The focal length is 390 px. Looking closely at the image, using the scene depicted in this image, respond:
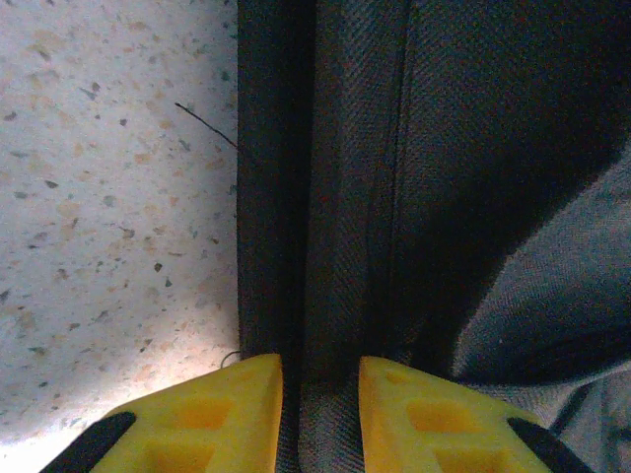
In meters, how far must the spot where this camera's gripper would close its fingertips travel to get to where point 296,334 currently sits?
0.014

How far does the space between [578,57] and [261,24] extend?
0.259ft

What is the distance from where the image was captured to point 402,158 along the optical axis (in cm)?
9.1

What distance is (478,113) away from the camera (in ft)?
0.312

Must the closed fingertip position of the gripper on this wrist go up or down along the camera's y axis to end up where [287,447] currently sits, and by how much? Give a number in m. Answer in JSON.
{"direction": "down", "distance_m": 0.022}

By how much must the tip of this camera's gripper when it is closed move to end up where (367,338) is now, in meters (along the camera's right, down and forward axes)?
(0.012, -0.009, 0.003)

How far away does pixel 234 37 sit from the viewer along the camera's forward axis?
0.098 meters

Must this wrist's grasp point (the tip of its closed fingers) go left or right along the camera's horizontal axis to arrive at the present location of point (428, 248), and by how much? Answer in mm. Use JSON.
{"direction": "right", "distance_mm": 29}

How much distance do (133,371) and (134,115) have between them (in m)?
0.063

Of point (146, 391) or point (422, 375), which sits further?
point (146, 391)

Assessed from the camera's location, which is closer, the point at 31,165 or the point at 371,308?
the point at 31,165

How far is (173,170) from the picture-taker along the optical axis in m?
0.094

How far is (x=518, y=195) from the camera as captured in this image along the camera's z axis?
0.102 metres

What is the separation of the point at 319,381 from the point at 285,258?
0.102 feet

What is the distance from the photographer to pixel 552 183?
0.101 meters

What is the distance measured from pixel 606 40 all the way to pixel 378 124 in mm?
65

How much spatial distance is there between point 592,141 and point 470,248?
4.1 cm

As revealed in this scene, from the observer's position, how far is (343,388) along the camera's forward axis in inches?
3.68

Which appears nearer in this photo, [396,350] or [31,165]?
[31,165]

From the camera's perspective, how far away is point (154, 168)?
9.1cm

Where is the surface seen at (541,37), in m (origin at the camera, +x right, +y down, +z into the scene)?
(0.055, -0.048, 0.093)

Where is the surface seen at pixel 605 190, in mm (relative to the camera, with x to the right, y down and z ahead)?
(76, -12, 100)

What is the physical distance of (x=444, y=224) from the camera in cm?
10.2

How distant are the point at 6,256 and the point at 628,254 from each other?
160 millimetres

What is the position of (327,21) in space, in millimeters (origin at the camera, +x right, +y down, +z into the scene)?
(3, -44, 77)
